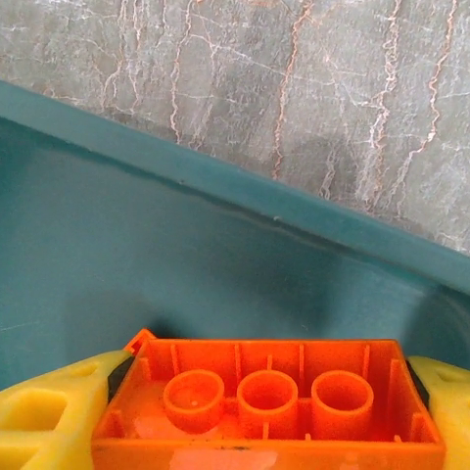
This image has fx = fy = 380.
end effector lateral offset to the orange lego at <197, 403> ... left 16mm
